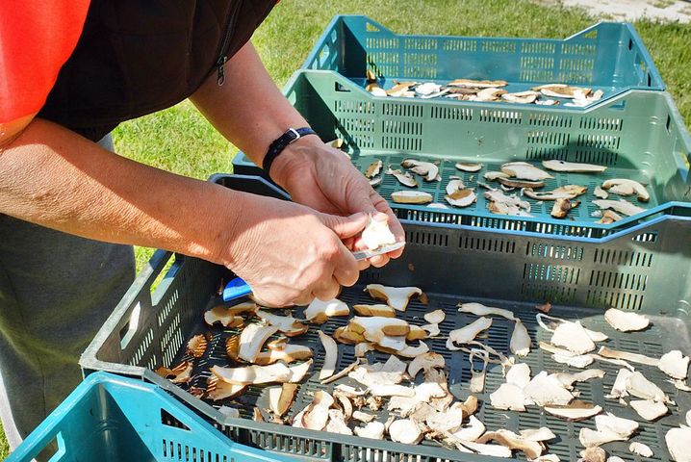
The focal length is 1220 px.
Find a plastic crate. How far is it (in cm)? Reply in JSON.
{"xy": [487, 56], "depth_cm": 181.7}
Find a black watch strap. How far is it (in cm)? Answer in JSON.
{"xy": [283, 143], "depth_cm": 120.2}
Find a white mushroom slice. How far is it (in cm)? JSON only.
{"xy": [573, 166], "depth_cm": 157.4}
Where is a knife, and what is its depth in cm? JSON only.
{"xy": [244, 287], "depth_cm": 120.2}
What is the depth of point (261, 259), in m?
1.035
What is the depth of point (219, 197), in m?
1.001
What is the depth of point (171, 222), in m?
0.986
